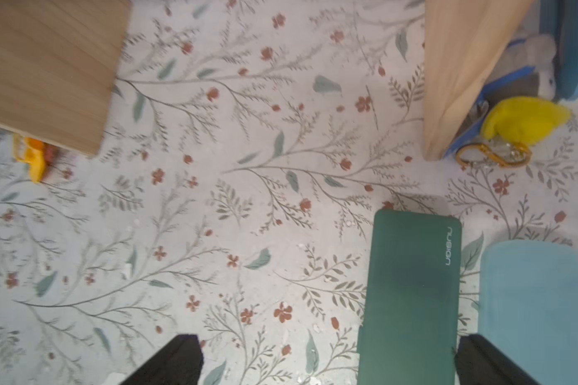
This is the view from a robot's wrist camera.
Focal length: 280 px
Determine whether the dark green pencil case @ [408, 294] is within 0.06 m of the end-effector fingertips. True or false? false
